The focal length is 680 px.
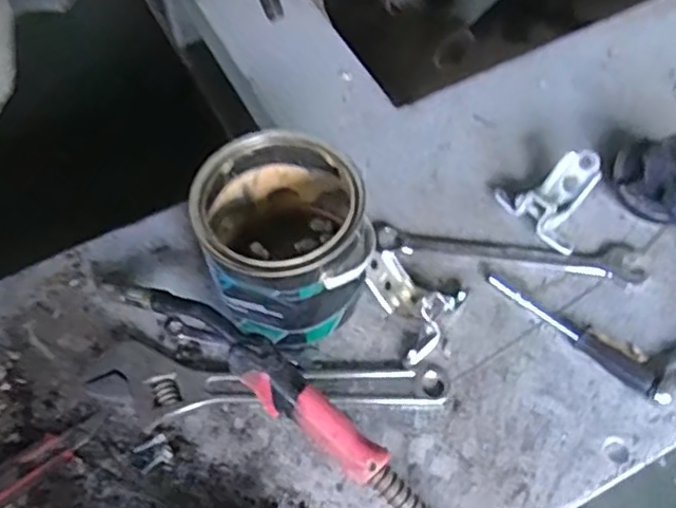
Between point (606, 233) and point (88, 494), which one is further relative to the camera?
point (606, 233)

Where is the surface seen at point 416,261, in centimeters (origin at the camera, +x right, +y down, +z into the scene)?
(8.6, 0.8, 75.0)

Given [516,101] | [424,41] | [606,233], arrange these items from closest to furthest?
[606,233] < [516,101] < [424,41]

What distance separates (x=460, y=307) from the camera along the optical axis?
0.726 m

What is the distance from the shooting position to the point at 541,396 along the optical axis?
67.7cm

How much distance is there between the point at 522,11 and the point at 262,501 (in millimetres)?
1668

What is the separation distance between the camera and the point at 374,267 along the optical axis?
0.703 m

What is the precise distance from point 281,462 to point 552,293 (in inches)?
13.40

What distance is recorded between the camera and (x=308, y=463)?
0.644 meters

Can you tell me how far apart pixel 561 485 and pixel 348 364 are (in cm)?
23.3

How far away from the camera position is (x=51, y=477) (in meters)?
0.639

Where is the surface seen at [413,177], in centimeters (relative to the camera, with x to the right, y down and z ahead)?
(9.3, -9.3, 84.1)

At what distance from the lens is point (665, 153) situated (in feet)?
2.443

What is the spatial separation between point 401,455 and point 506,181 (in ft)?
1.168

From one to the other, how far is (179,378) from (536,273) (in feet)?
1.307

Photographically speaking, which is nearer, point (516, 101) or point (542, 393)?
point (542, 393)

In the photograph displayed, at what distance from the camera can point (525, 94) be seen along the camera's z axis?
898mm

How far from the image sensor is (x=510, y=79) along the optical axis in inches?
36.04

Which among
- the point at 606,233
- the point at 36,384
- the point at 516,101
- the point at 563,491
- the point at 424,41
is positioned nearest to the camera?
the point at 563,491

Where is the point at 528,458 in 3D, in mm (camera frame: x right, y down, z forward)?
(182, 196, 645)

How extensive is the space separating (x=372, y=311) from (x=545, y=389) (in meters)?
0.196

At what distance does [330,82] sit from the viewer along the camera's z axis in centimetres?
91.6
